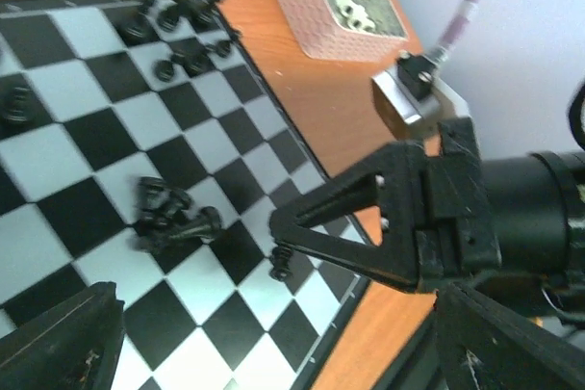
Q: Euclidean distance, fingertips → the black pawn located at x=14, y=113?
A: 0.161 m
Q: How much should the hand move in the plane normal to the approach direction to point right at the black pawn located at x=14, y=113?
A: left: 0.125 m, up: 0.022 m
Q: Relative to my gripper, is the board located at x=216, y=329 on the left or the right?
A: left
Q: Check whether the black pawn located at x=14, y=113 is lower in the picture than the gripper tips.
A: no
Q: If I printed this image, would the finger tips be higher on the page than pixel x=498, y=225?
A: no
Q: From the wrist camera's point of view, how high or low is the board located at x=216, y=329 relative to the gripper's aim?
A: down: 0.092 m
